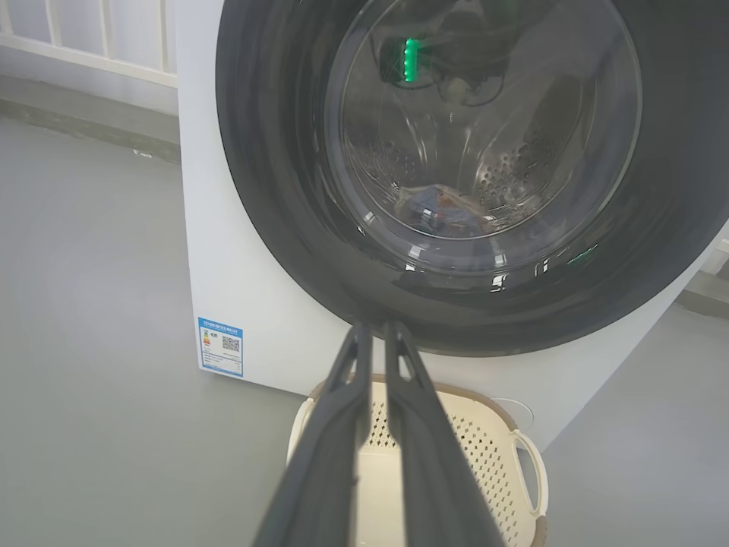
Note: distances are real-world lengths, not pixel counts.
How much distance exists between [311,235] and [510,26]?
0.273m

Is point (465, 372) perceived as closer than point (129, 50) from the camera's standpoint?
Yes

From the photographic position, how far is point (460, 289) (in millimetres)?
423

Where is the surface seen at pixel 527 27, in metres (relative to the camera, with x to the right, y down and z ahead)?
(0.142, -0.214, 0.313)

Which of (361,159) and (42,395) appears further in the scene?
(42,395)

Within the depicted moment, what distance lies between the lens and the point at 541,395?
0.515 metres

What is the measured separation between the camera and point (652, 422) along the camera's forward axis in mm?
744

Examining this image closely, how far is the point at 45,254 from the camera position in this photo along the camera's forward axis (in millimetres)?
808

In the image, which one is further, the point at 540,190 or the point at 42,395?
the point at 42,395

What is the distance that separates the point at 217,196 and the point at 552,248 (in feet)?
1.292

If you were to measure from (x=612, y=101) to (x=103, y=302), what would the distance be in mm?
859

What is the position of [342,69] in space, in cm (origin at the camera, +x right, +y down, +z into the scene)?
(-2.0, -20.2, 37.4)

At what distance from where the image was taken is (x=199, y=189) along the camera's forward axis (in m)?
0.456

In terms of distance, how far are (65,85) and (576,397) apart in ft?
5.707

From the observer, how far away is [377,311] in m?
0.443

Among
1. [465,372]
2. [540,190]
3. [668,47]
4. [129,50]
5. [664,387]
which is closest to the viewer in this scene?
[668,47]

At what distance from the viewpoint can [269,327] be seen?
1.777 ft

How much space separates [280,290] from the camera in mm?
502

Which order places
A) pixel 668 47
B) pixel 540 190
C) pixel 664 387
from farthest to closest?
pixel 664 387
pixel 540 190
pixel 668 47

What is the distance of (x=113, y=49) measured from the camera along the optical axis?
115.5 cm

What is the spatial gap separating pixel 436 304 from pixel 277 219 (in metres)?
0.203

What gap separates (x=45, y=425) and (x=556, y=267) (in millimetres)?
700

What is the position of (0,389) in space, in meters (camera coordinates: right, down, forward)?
(-0.532, 0.169, 0.543)
